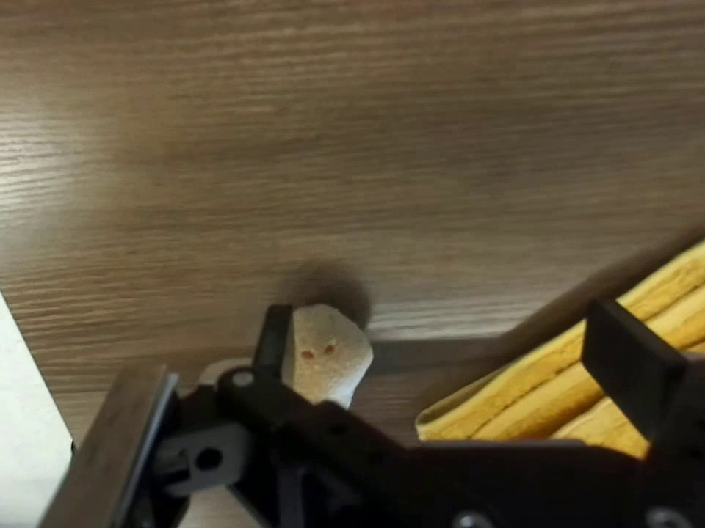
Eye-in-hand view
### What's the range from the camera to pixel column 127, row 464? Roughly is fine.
9 centimetres

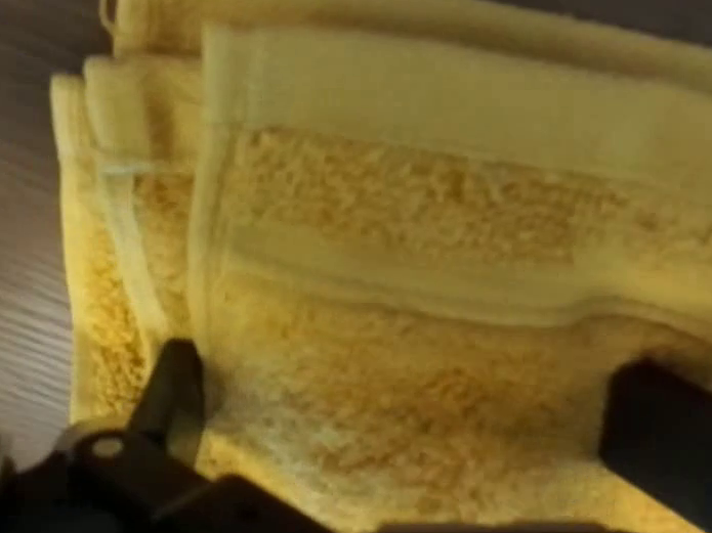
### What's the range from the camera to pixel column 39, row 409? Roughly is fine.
17 centimetres

